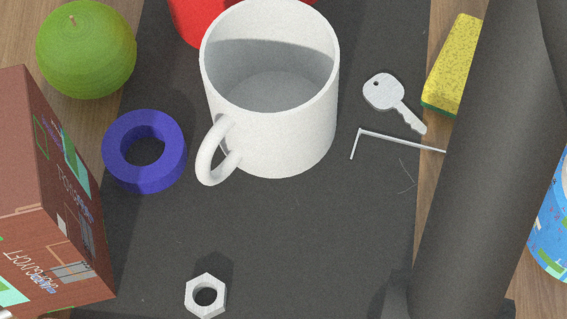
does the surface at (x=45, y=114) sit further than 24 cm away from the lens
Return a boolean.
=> True
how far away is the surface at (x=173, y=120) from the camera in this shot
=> About 59.9 cm.
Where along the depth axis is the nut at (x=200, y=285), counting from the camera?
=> About 55.9 cm.
